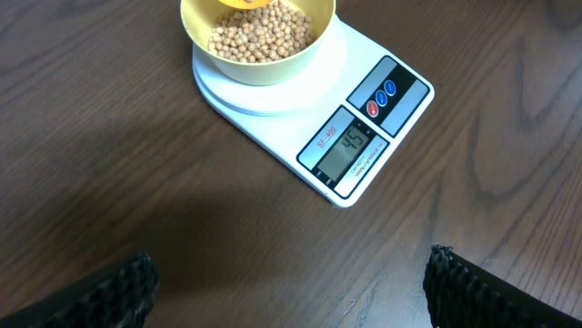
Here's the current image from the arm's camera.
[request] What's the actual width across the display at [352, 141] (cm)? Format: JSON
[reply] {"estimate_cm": 2.0}
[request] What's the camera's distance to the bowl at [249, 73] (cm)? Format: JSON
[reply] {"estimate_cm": 22.2}
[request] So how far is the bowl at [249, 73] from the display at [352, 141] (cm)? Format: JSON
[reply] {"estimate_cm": 10.3}
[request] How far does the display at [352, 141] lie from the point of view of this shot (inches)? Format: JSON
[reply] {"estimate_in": 10.1}
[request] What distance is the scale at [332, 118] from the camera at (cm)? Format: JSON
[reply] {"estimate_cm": 26.0}
